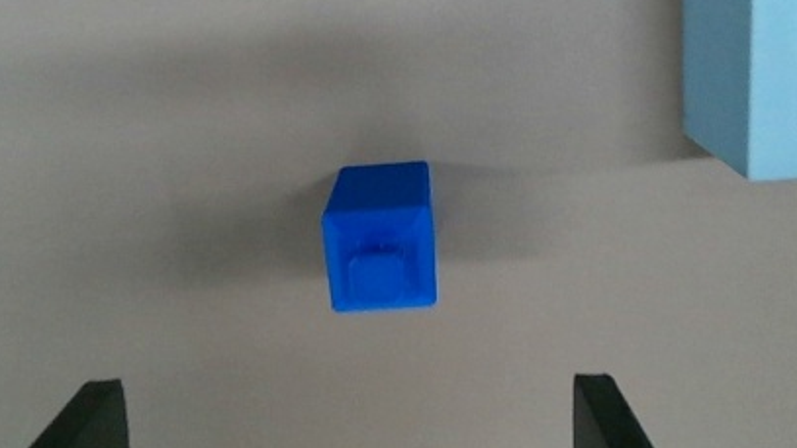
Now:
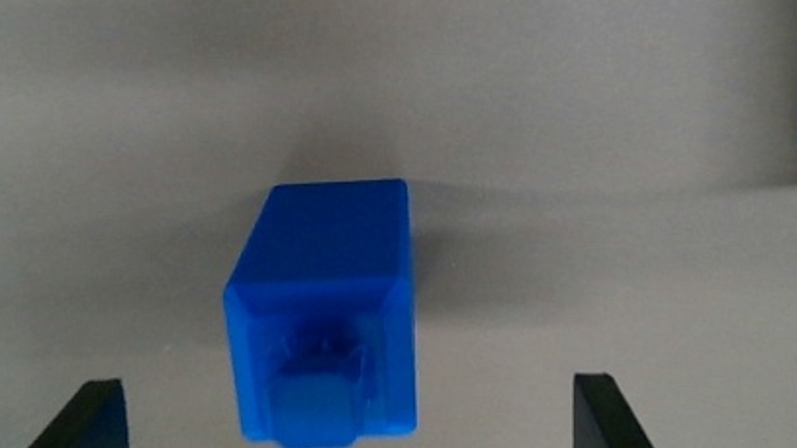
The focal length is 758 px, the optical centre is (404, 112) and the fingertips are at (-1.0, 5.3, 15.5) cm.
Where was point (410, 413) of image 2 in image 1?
[432, 291]
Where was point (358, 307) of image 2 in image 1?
[400, 227]
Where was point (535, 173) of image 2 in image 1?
[513, 155]
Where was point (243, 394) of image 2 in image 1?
[336, 279]
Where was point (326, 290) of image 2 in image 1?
[382, 216]
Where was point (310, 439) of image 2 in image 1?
[375, 300]
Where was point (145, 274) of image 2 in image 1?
[259, 226]
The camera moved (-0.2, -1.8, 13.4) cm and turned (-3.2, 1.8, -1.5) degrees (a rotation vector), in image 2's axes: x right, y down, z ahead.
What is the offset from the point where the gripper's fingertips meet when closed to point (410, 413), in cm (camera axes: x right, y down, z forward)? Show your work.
In image 1: (432, 291)
Lens distortion: small
With the camera's turn undone = (432, 291) rotated by (3.2, -1.8, 1.5) degrees = (404, 247)
Parallax in y = 247 − 413 = -166 px
Pixels from centre = 247 − 112 = 135 px
Depth = (focal length × move down − pixels from centre × move ahead) ÷ parallax = (758 × (-1.8) − 135 × 13.4) ÷ (-166) = (-1364.4 − 1809) ÷ (-166) = -3173.4 ÷ (-166) = 19.1 cm
Right of the camera = (x − centre x) × depth ÷ focal length = (410 − 404) × 19.1 ÷ 758 = 0.2 cm
Down from the camera = (y − centre y) × depth ÷ focal length = (413 − 112) × 19.1 ÷ 758 = 7.6 cm
Offset = (right, down, depth) − fingertips = (0.2, 7.6, 19.1) − (-1.0, 5.3, 15.5) = (1.2, 2.3, 3.6) cm
Between the fingers? no
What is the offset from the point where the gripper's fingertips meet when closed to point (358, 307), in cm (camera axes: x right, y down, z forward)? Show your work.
In image 1: (400, 227)
Lens distortion: small
With the camera's turn undone = (400, 227) rotated by (3.2, -1.8, 1.5) degrees = (374, 184)
Parallax in y = 184 − 307 = -123 px
Pixels from centre = 184 − 112 = 72 px
Depth = (focal length × move down − pixels from centre × move ahead) ÷ parallax = (758 × (-1.8) − 72 × 13.4) ÷ (-123) = (-1364.4 − 964.8) ÷ (-123) = -2329.2 ÷ (-123) = 18.9 cm
Right of the camera = (x − centre x) × depth ÷ focal length = (358 − 404) × 18.9 ÷ 758 = -1.1 cm
Down from the camera = (y − centre y) × depth ÷ focal length = (307 − 112) × 18.9 ÷ 758 = 4.9 cm
Offset = (right, down, depth) − fingertips = (-1.1, 4.9, 18.9) − (-1.0, 5.3, 15.5) = (-0.1, -0.4, 3.4) cm
Between the fingers? no
